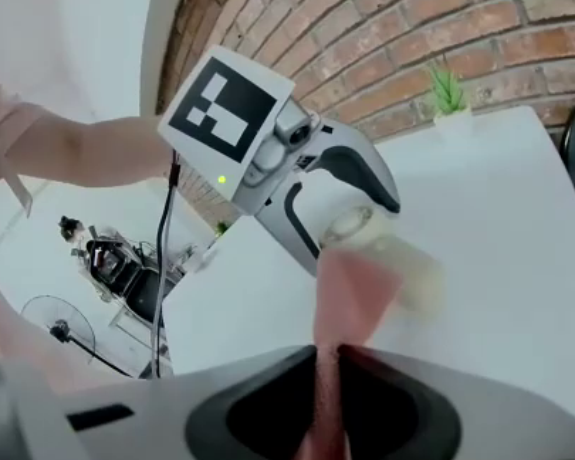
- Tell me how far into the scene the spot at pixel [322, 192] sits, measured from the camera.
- Its depth is about 17.2 inches.
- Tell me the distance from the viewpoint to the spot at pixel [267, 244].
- I'd estimate 15.9 inches.
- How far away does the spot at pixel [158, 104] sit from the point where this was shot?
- It's roughly 40.9 inches from the lens.
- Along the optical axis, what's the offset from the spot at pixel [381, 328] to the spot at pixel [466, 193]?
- 1.3 inches.
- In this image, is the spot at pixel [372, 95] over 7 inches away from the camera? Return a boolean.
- True
